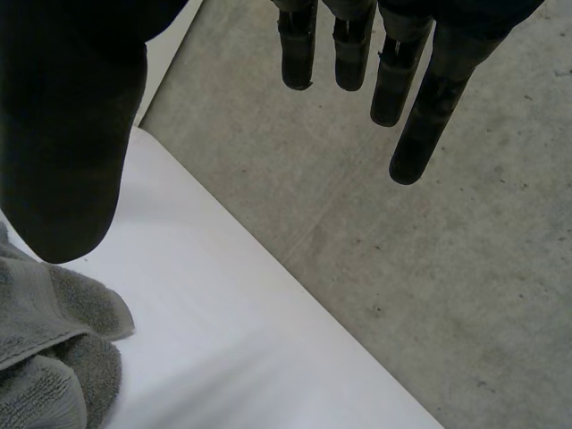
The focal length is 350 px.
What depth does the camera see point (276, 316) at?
0.596 m

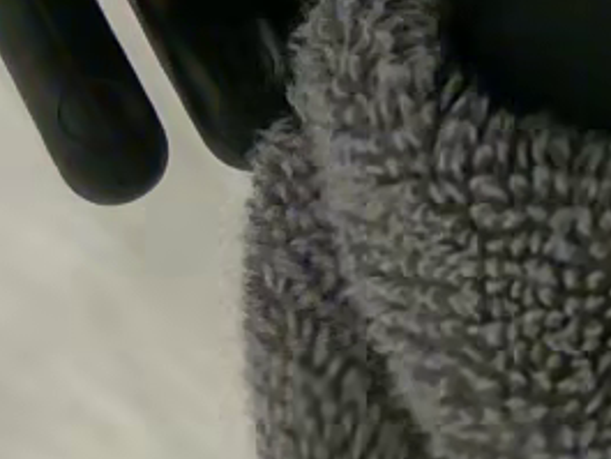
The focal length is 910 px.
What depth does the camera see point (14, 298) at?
0.581 m

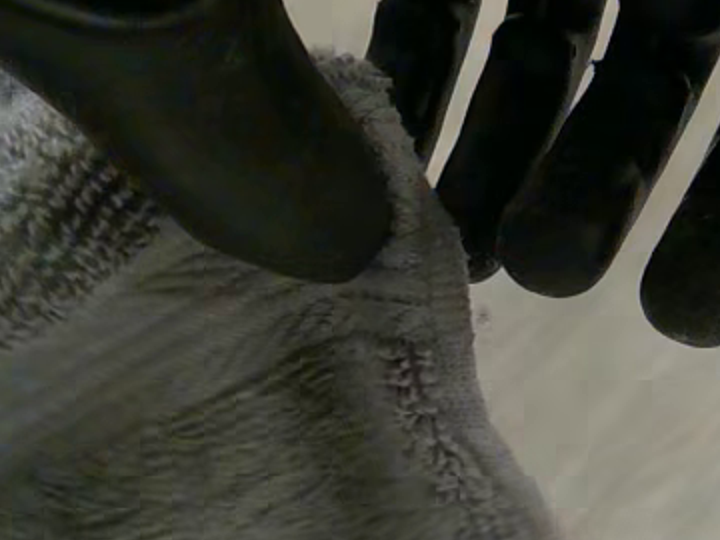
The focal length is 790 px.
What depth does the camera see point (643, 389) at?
0.564 m

